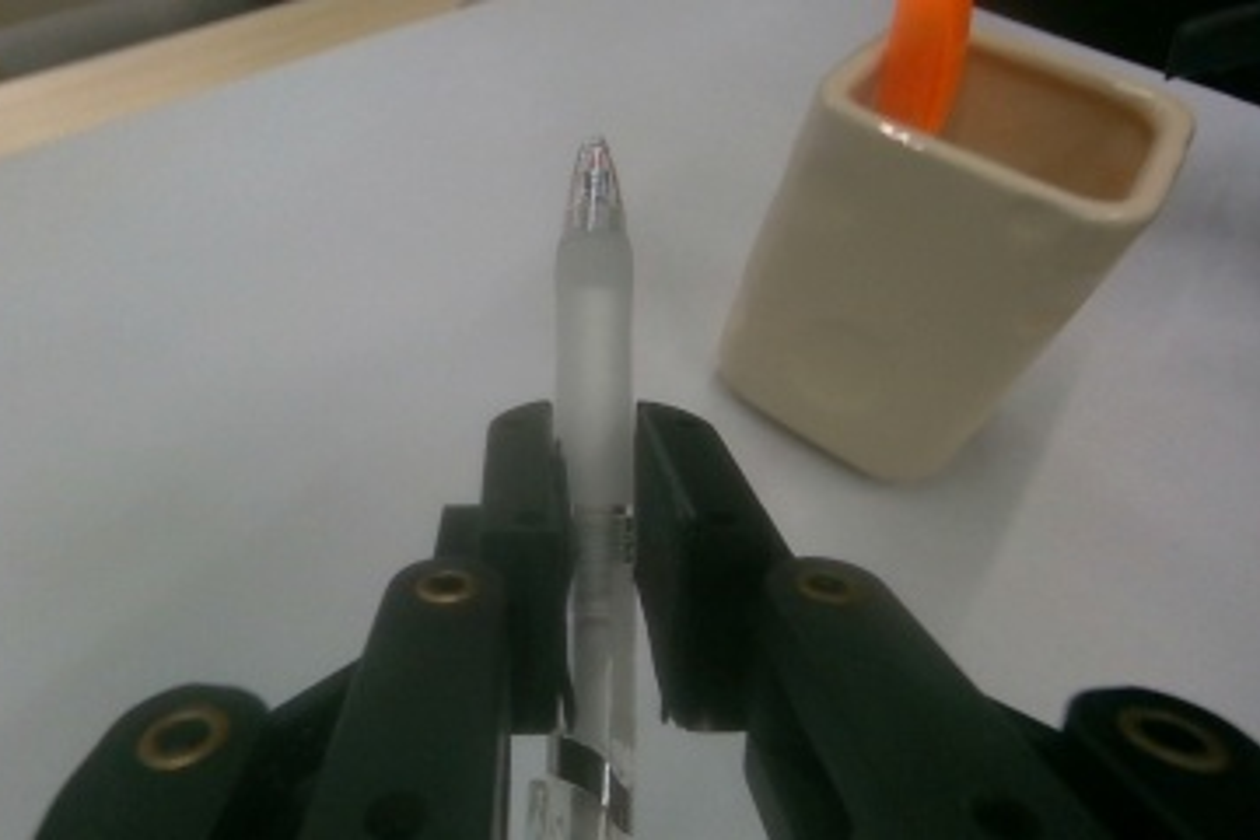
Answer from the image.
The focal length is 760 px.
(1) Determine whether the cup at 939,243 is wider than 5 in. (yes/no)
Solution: no
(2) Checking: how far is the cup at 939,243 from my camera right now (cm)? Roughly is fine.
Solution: Approximately 18 cm.
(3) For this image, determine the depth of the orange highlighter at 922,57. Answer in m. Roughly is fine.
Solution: That's 0.20 m.
